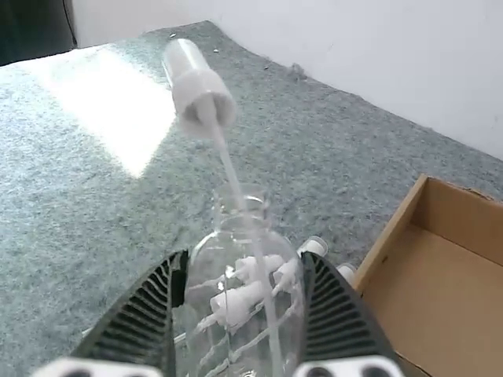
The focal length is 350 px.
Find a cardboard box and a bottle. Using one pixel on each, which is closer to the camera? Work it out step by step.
Cardboard box: pixel (430, 275), depth ≈ 32.5 cm
Bottle: pixel (228, 330), depth ≈ 11.8 cm
Compare the depths: 11.8 < 32.5
Closer to the camera: bottle
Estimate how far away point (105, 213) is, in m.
0.337
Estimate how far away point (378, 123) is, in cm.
52.7
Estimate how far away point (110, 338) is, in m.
0.084
